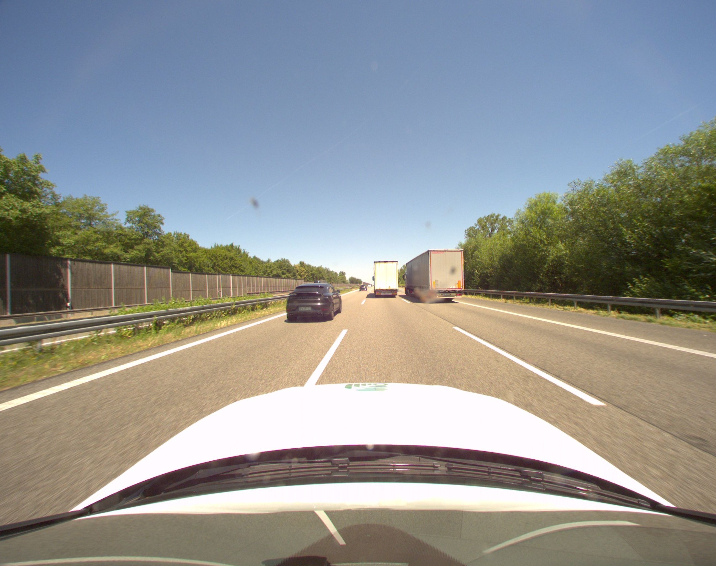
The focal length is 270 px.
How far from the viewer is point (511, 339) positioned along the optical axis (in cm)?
692

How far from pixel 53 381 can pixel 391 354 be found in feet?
19.5

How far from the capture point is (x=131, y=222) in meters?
34.5

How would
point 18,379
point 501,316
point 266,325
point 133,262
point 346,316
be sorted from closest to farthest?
point 18,379, point 266,325, point 501,316, point 346,316, point 133,262

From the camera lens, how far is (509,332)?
8.05 metres

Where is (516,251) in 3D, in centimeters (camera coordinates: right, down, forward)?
(1349, -257, 2353)

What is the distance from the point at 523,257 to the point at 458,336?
20036 millimetres

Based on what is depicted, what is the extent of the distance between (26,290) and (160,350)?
26435 millimetres

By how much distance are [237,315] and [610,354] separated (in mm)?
13893

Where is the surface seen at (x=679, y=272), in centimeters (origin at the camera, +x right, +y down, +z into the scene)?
(1388, -37, 1175)

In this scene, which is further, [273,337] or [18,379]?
[273,337]

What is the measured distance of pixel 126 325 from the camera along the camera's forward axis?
25.8 ft

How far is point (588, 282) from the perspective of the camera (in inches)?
653

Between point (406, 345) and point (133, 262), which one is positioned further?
point (133, 262)

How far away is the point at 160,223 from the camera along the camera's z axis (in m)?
37.0

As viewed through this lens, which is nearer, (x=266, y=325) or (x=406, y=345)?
(x=406, y=345)

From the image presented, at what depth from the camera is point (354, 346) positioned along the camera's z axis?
6.63 meters

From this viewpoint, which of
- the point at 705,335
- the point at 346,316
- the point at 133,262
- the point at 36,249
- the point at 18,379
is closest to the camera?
the point at 18,379

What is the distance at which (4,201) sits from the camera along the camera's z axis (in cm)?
1860

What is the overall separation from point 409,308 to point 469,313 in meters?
4.38

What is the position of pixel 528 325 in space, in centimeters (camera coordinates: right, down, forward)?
(556, 145, 898)

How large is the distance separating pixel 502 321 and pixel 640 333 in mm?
3647

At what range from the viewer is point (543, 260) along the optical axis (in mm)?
22250
